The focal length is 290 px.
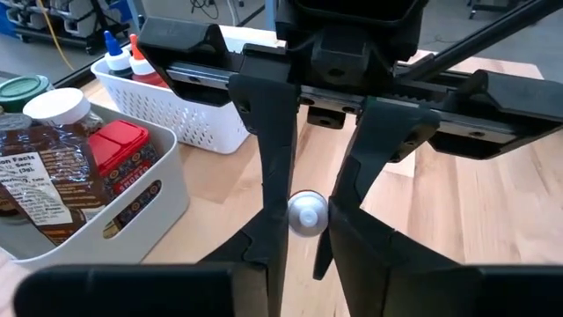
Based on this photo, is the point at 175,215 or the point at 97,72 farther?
the point at 97,72

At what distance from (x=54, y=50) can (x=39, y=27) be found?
0.215m

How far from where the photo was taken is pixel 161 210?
0.821ft

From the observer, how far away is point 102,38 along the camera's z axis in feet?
8.387

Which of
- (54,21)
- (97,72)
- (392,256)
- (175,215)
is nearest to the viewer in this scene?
(392,256)

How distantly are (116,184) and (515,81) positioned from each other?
26.2cm

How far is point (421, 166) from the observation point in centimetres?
33.1

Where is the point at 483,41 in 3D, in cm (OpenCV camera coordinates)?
(24.8, -14.8, 35.0)

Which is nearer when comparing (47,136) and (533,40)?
(47,136)

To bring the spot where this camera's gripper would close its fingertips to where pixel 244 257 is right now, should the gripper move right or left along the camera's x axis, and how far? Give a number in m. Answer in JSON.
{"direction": "left", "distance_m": 0.019}

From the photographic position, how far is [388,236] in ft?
0.233

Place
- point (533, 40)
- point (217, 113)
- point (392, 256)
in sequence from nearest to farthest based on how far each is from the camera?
1. point (392, 256)
2. point (217, 113)
3. point (533, 40)

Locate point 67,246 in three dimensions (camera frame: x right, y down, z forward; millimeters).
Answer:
(-136, 54, 177)

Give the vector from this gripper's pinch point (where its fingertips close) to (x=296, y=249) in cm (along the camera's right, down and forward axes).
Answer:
(0.1, 6.1, 14.9)

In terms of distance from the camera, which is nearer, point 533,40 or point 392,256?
point 392,256

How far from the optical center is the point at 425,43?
2610 millimetres

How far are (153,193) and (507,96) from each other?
23.7cm

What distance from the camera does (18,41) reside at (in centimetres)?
269.4

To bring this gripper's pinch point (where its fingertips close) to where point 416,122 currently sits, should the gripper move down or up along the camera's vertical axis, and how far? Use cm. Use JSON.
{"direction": "up", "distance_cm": 3.4}

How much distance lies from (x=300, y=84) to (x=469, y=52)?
33.8 cm

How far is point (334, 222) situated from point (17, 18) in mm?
3682

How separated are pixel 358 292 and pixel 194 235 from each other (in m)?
0.224

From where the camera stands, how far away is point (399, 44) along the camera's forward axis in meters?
0.117

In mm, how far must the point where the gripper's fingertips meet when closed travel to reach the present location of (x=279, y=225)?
32

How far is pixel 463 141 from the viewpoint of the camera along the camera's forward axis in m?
0.154

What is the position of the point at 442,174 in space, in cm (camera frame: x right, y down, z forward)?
(18.1, 1.6, 32.2)

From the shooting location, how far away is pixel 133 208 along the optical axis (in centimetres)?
21.9
